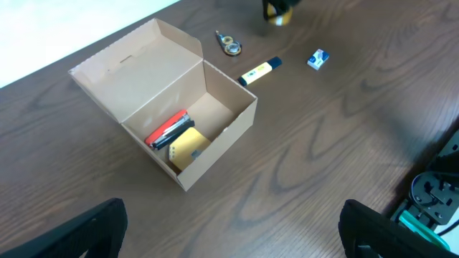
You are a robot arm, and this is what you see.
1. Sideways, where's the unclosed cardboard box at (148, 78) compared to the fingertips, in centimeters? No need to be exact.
15 to the left
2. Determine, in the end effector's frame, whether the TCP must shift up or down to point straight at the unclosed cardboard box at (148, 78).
down
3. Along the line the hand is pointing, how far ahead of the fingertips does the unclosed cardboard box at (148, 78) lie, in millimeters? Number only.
358
